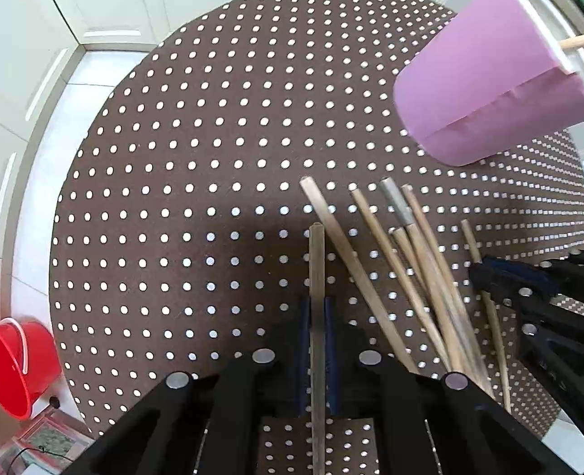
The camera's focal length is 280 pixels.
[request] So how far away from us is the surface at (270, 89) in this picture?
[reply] About 134 mm.
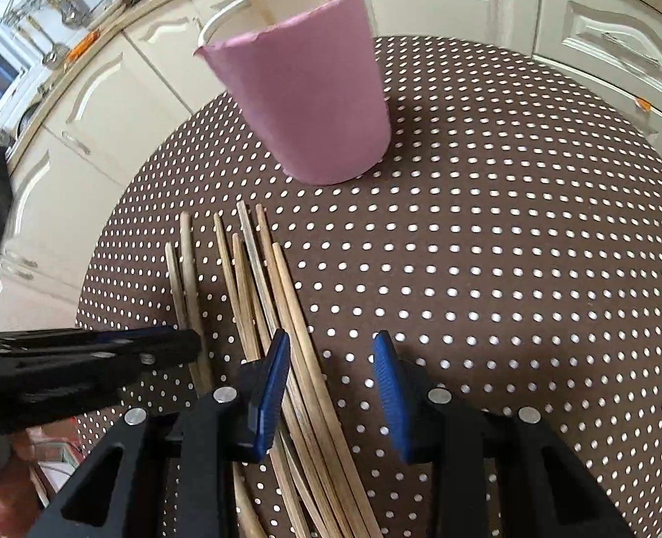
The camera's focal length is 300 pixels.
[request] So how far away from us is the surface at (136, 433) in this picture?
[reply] About 59 mm.
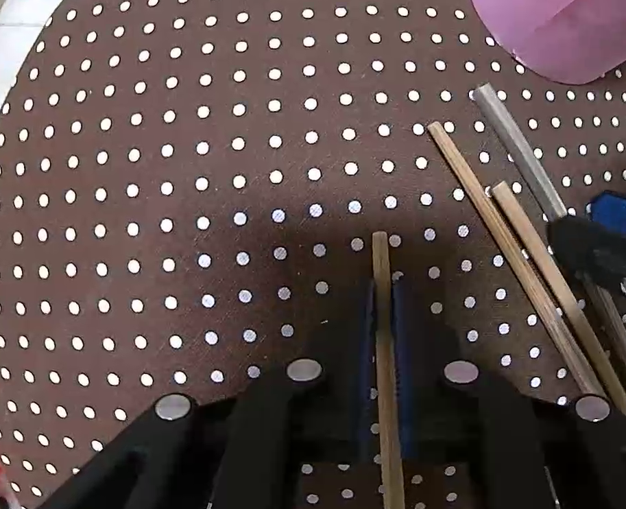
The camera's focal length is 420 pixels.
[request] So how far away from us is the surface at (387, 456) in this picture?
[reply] About 121 mm.
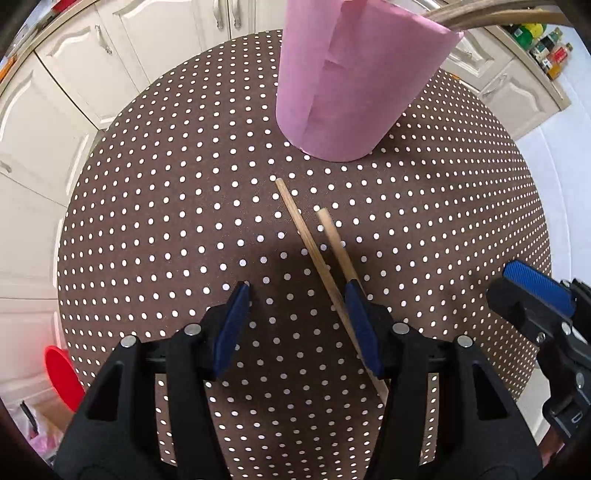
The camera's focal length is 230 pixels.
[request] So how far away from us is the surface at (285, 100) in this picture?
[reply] About 110 mm.
